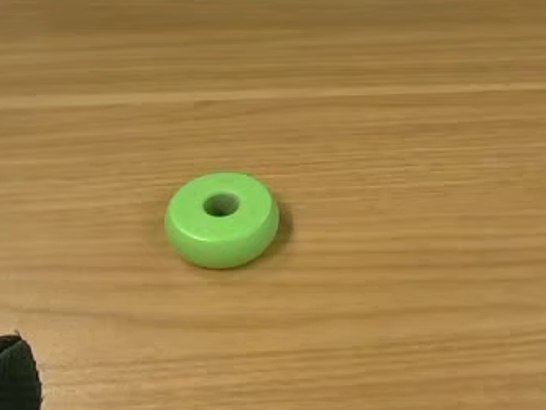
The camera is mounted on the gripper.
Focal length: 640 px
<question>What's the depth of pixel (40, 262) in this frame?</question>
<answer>~31.3 centimeters</answer>
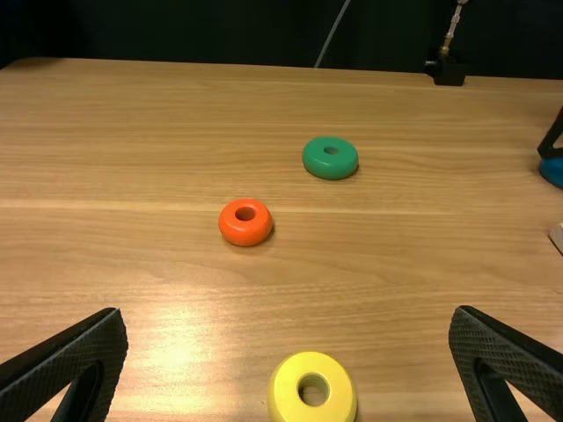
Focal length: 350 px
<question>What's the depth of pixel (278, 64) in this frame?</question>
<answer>~59.7 centimeters</answer>
